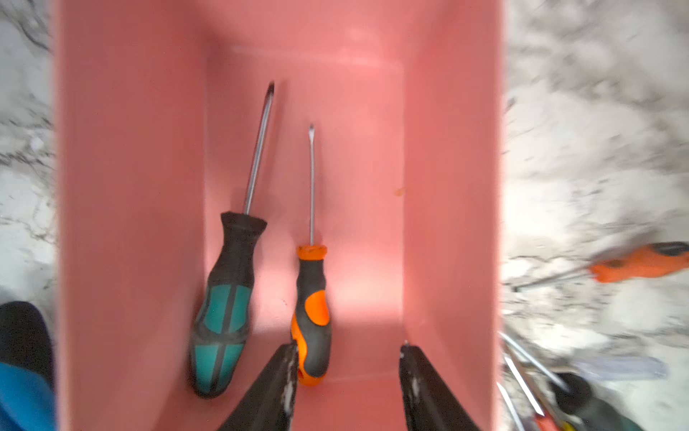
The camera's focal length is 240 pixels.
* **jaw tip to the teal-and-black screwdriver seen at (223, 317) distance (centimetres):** 8
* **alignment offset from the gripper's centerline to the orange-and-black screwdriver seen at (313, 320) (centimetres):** 2 to the left and 3 down
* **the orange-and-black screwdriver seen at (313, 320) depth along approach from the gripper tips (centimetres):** 4
